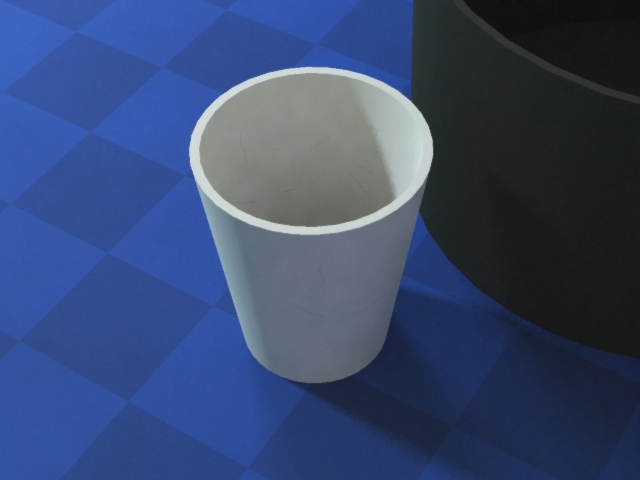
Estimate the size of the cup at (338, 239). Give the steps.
Physical span ~ 10.4 cm
Opposite edges: (285, 69), (375, 356)
Apparent span = sqrt((375 - 285)**2 + (356 - 69)**2) = 301 px
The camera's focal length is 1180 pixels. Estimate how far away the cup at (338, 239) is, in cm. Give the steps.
Depth = focal length * physical span / apparent span = 1180 * 10.4 / 301 = 40.8 cm
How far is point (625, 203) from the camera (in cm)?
36.3
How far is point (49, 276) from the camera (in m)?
0.445
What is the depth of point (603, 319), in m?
0.406
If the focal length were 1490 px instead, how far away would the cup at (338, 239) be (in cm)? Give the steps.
Depth = focal length * physical span / apparent span = 1490 * 10.4 / 301 = 51.5 cm
